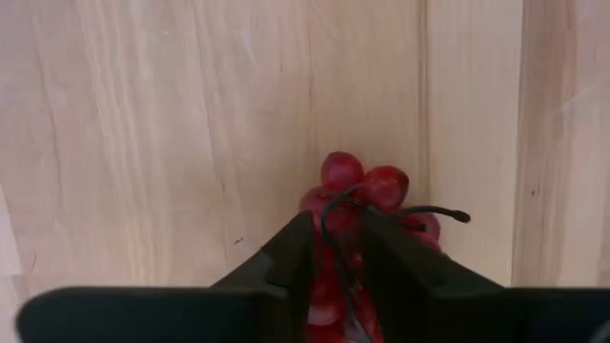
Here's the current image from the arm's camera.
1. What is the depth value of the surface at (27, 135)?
~12.9 centimeters
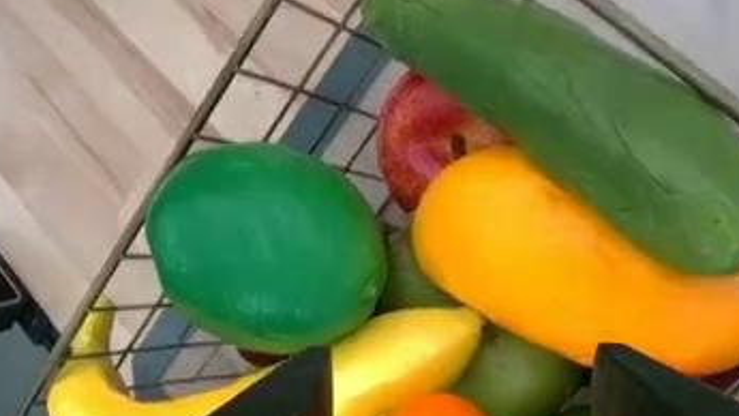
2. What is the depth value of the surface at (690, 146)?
~15.9 centimeters
